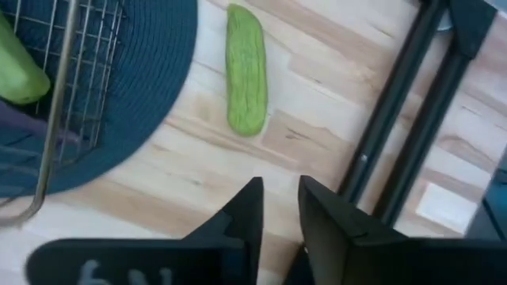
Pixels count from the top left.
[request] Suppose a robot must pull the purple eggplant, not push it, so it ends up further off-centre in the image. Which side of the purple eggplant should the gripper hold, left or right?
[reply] left
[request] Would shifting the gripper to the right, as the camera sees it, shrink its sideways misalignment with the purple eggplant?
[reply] no
